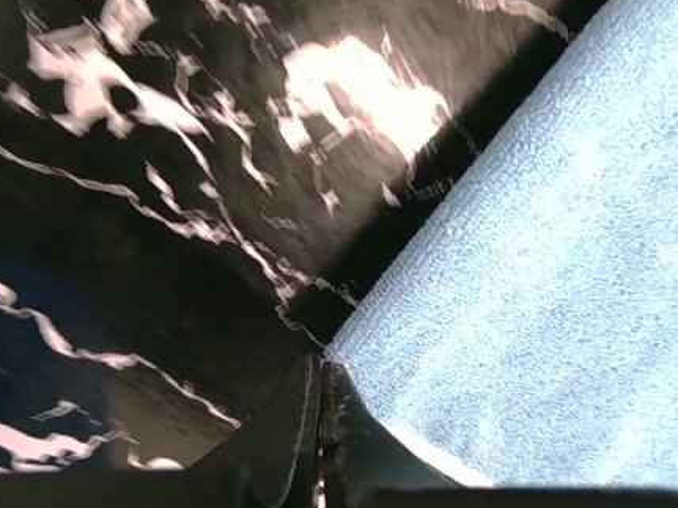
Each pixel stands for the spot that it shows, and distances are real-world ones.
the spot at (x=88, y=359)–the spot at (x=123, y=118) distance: 65 mm
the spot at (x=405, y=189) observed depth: 167 mm
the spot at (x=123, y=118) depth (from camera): 148 mm
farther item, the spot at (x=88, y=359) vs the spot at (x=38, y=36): the spot at (x=88, y=359)
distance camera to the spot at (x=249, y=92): 152 mm
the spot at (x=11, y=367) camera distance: 161 mm
